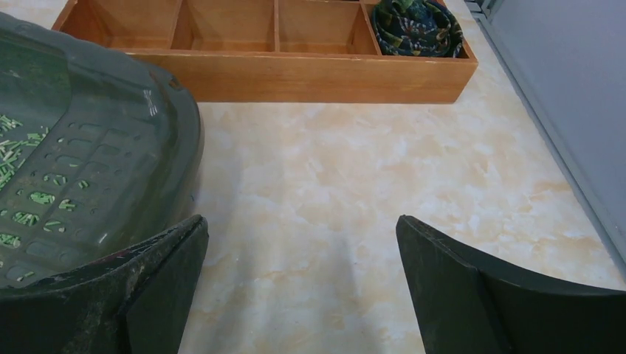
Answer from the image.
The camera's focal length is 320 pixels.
distance camera to the spot at pixel x=568, y=60 (centimeters) = 35.8
which nearer the spot at pixel x=433, y=295 vs the spot at pixel x=422, y=136 = spot at pixel x=433, y=295
real distance the spot at pixel x=587, y=227 to the spot at pixel x=277, y=99 (centimeters) = 27.3
distance between the spot at pixel x=266, y=18 and the spot at pixel x=402, y=37 (centimeters) = 13.3
